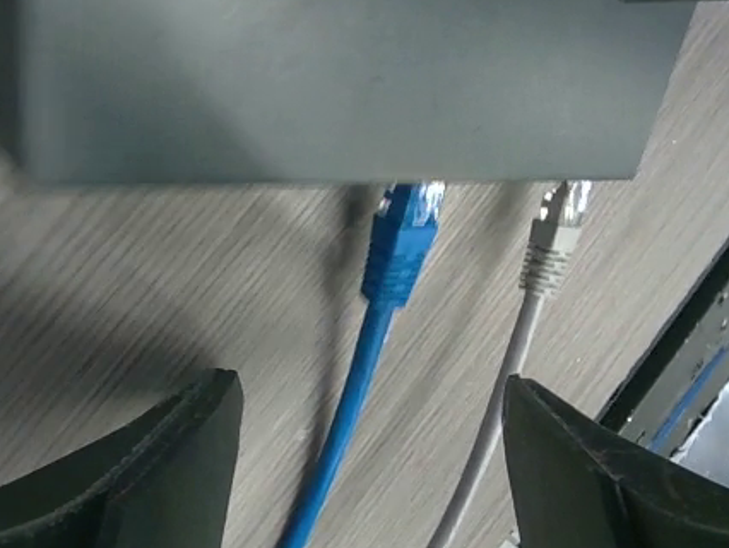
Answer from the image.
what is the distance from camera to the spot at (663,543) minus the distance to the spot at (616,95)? -10.0 cm
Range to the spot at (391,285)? 15.6 cm
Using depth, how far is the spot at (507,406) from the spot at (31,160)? 10.1 cm
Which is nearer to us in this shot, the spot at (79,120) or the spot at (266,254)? the spot at (79,120)
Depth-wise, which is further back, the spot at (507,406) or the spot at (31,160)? the spot at (507,406)
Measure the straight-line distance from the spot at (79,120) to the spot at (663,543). 8.4 cm
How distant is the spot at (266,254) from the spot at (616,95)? 9.4 cm
